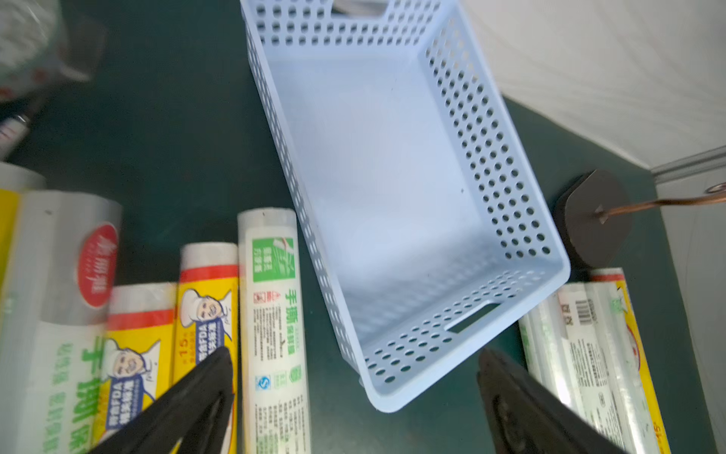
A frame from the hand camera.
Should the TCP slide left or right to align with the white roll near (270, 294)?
left
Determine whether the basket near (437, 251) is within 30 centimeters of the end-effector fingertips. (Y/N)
Y
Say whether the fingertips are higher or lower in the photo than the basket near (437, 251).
lower
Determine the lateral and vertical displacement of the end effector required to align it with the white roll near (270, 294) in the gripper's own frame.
6.7 centimeters left, 4.5 centimeters down
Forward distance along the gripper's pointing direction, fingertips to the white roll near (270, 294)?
8.5 centimeters
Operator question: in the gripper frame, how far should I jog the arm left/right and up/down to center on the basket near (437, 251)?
9.2 centimeters right, 7.9 centimeters down
